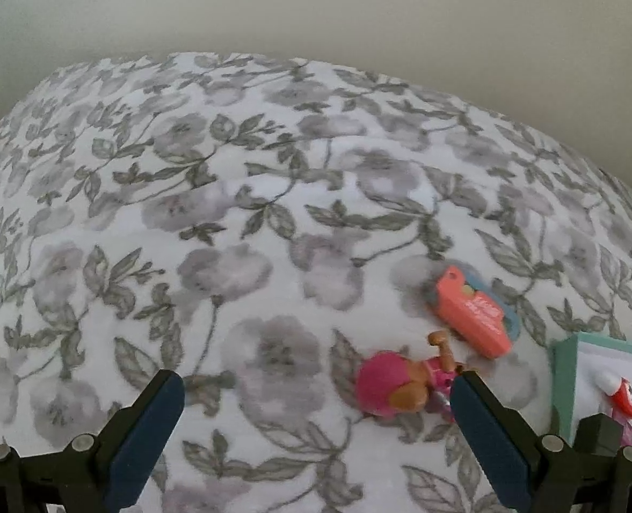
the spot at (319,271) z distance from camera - 232 mm
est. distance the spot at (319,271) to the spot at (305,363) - 66 mm
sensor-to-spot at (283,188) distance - 259 mm
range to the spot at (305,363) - 199 mm
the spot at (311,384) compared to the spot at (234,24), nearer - the spot at (311,384)
